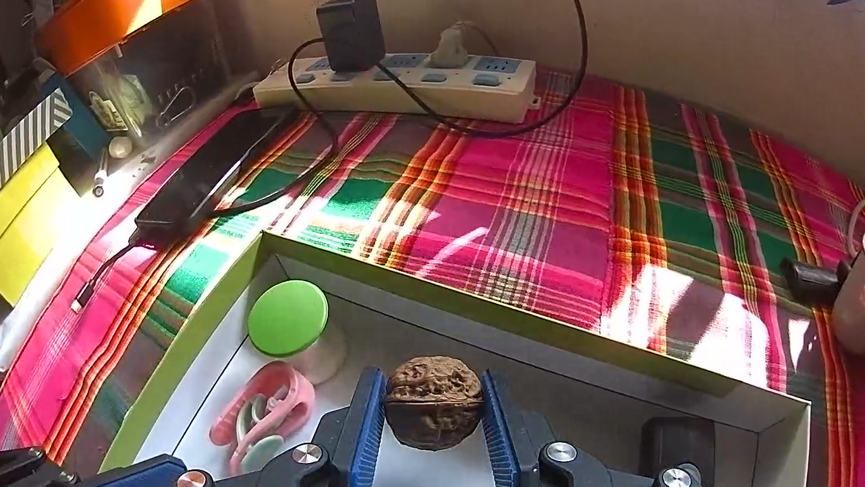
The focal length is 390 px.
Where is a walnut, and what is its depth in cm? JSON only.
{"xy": [432, 403], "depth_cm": 10.3}
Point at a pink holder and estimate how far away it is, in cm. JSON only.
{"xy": [289, 412], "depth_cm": 12.9}
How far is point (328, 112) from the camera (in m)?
0.304
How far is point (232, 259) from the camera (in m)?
0.207
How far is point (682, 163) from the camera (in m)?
0.224
